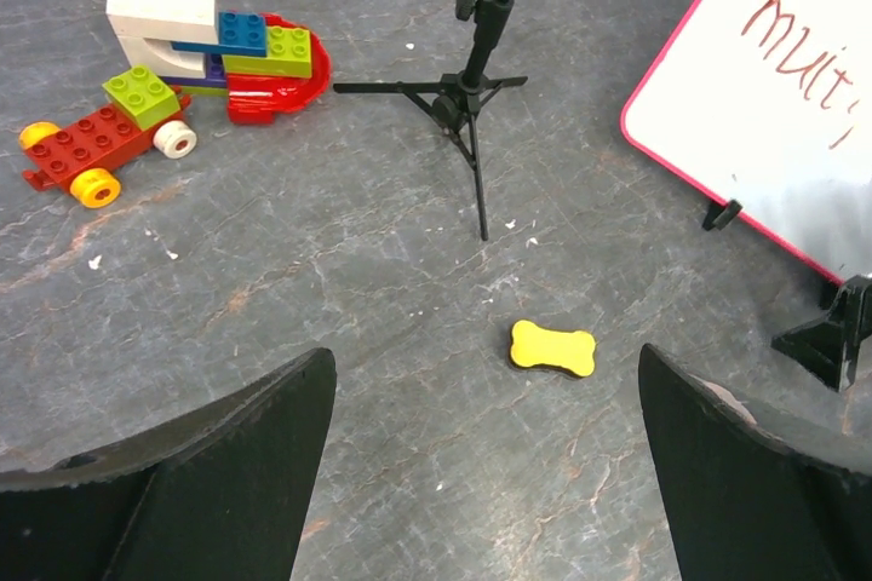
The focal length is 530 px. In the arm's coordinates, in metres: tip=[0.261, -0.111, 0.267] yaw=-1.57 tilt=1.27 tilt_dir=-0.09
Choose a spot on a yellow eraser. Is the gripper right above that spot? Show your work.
Yellow eraser: pixel (545, 347)
Going straight down, the gripper lands at: (394, 443)
Error right in the picture ≈ 0.114 m
Error up in the picture ≈ 0.075 m
Picture right, in the arm's axes = (cos(yaw), sin(yaw)) = (cos(-1.57), sin(-1.57)) = (0.001, -1.000)
Picture up, in the arm's axes = (-sin(yaw), cos(yaw)) = (1.000, 0.001)
Move = error right · picture right + error up · picture up = 0.114 · (0.001, -1.000) + 0.075 · (1.000, 0.001) = (0.075, -0.114) m
Goal = tip + move = (0.261, -0.111) + (0.075, -0.114) = (0.336, -0.225) m
Length of the move = √(0.075² + (-0.114)²) = 0.136 m
Lined up (within 0.02 m)? 0.136 ≥ 0.02, so no
